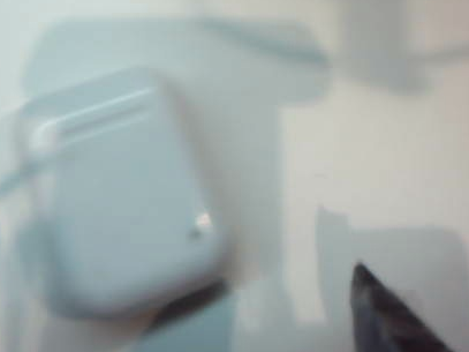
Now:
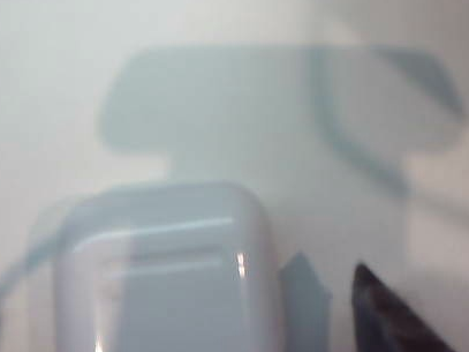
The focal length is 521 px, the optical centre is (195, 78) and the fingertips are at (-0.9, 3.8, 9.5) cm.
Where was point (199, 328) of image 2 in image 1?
[141, 165]
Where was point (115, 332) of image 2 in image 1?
[79, 183]
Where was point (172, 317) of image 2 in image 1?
[120, 162]
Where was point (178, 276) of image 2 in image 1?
[117, 133]
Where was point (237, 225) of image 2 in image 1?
[154, 91]
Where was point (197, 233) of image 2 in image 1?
[125, 102]
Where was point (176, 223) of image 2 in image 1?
[106, 99]
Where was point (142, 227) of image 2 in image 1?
[80, 110]
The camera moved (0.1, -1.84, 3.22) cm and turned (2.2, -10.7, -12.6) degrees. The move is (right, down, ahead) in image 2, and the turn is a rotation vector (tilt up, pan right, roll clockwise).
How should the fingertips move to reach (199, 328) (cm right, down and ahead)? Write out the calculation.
In image 1: (141, 165)
Lens distortion: small
With the camera's turn undone = (141, 165) rotated by (-2.2, 10.7, 12.6) degrees = (218, 182)
Disparity in y = 182 − 328 = -146 px
Pixels from centre = 182 − 78 = 104 px
Depth = (focal length × move down − pixels from centre × move ahead) / disparity = (521 × (-1.84) − 104 × 3.22) / (-146) = (-958.64 − 334.88) / (-146) = -1293.52 / (-146) = 8.9 cm
Right of the camera = (x − centre x) × depth / focal length = (199 − 195) × 8.9 / 521 = 0.1 cm
Down from the camera = (y − centre y) × depth / focal length = (328 − 78) × 8.9 / 521 = 4.3 cm
Offset = (right, down, depth) − fingertips = (0.1, 4.3, 8.9) − (-0.9, 3.8, 9.5) = (1.0, 0.5, -0.6) cm
Between the fingers? yes
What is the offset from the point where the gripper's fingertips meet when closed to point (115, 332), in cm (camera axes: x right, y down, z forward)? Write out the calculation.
In image 1: (79, 183)
Lens distortion: small
With the camera's turn undone = (79, 183) rotated by (-2.2, 10.7, 12.6) degrees = (155, 184)
Disparity in y = 184 − 332 = -148 px
Pixels from centre = 184 − 78 = 106 px
Depth = (focal length × move down − pixels from centre × move ahead) / disparity = (521 × (-1.84) − 106 × 3.22) / (-148) = (-958.64 − 341.32) / (-148) = -1299.96 / (-148) = 8.8 cm
Right of the camera = (x − centre x) × depth / focal length = (115 − 195) × 8.8 / 521 = -1.4 cm
Down from the camera = (y − centre y) × depth / focal length = (332 − 78) × 8.8 / 521 = 4.3 cm
Offset = (right, down, depth) − fingertips = (-1.4, 4.3, 8.8) − (-0.9, 3.8, 9.5) = (-0.5, 0.5, -0.7) cm
Between the fingers? yes
